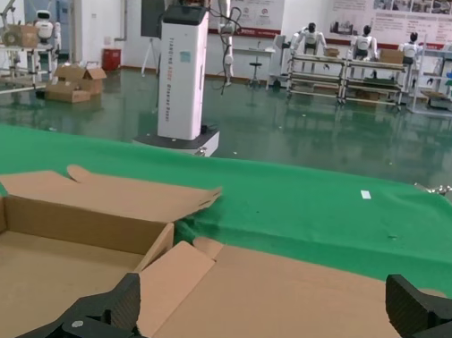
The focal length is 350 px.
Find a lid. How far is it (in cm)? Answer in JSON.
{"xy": [132, 198], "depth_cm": 59.7}
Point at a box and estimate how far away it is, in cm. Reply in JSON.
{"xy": [44, 246], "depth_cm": 45.1}
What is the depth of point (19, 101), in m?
4.55
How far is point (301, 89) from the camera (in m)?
6.56
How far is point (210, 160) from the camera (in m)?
0.80
